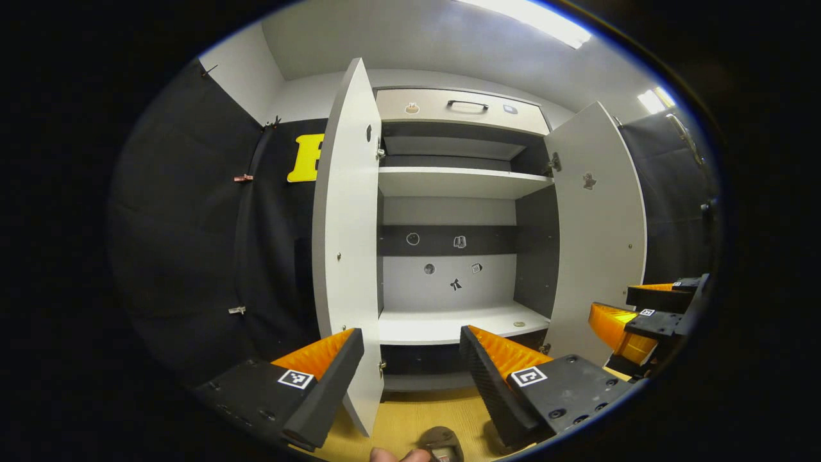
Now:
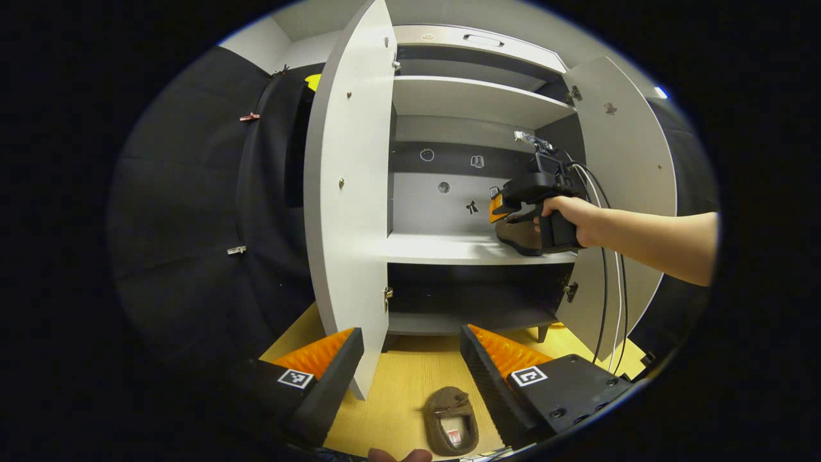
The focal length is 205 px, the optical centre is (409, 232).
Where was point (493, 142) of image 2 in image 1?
[474, 221]
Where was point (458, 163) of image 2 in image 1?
[442, 245]
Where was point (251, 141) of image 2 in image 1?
[245, 204]
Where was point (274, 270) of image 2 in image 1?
[272, 330]
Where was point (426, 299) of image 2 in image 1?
[416, 366]
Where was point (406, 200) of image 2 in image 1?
[395, 283]
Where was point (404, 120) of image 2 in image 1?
[390, 203]
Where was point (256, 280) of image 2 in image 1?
[256, 338]
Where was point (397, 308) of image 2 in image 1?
[392, 371]
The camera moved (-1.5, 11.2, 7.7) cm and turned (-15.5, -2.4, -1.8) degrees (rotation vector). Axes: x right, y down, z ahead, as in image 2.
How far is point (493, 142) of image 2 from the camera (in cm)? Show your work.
In image 1: (474, 221)
Lens distortion: too large to triangulate
Depth by eye ≈ 60.7 cm
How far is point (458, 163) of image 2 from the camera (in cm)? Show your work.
In image 1: (442, 245)
Lens distortion: too large to triangulate
Depth by eye ≈ 63.1 cm
